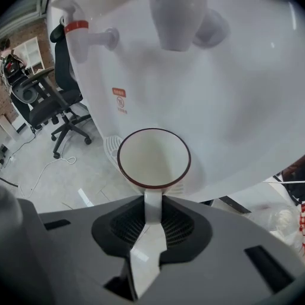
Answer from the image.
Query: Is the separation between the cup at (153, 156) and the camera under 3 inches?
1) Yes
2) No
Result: 2)
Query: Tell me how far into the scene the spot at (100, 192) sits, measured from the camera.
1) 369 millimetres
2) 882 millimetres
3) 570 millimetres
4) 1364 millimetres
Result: 3)
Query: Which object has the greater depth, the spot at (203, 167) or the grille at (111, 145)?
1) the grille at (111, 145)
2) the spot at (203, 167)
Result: 1)
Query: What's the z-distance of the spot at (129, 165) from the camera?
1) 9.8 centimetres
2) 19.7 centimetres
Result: 1)
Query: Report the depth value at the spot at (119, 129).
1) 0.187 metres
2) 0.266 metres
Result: 1)
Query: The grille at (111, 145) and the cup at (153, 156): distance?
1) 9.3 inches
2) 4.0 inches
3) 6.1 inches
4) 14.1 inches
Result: 3)
